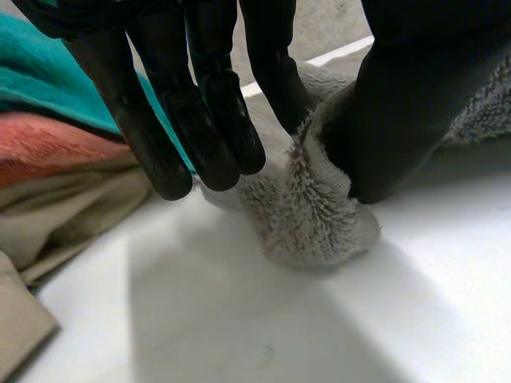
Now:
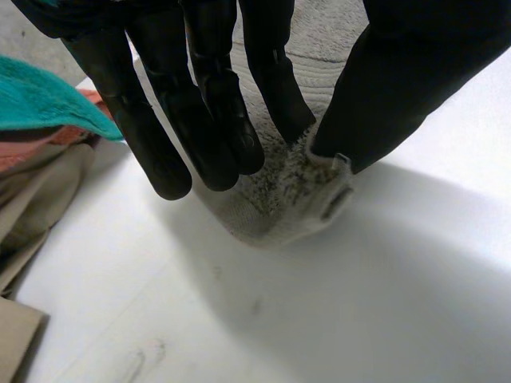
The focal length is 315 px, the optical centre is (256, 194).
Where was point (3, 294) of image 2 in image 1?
[29, 285]
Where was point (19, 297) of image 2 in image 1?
[42, 296]
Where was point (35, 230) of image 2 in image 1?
[85, 230]
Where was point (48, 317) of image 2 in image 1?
[60, 328]
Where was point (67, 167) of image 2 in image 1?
[139, 179]
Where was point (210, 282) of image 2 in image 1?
[256, 363]
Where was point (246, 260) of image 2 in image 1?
[310, 351]
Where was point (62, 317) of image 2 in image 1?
[73, 335]
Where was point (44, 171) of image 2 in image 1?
[117, 177]
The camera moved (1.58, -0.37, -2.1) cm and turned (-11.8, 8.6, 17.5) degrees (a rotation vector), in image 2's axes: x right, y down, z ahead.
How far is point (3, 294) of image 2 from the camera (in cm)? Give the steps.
In image 1: (29, 285)
Lens distortion: small
With the camera's turn undone = (29, 285) rotated by (11.8, -8.6, -17.5) degrees = (-1, 299)
Disparity in y = 299 - 294 = 5 px, too small to triangulate
Estimated depth ≈ 18.4 cm
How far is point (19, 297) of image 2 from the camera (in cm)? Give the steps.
In image 1: (42, 296)
Lens distortion: small
With the camera's turn undone = (42, 296) rotated by (11.8, -8.6, -17.5) degrees = (18, 304)
Disparity in y = 304 - 297 = 7 px, too small to triangulate
Estimated depth ≈ 18.0 cm
